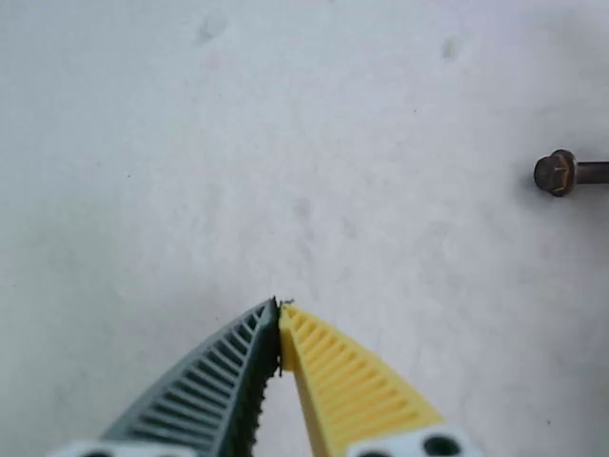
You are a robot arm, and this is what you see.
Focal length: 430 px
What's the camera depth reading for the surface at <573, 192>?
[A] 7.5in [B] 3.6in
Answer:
[A] 7.5in
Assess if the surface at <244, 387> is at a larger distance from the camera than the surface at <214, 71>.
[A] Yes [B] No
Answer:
[B] No
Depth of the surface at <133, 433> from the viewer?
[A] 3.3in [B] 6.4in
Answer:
[A] 3.3in
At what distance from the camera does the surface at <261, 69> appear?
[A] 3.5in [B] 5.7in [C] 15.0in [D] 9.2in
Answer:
[D] 9.2in
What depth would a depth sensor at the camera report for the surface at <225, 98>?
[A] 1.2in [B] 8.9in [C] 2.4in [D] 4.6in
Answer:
[B] 8.9in
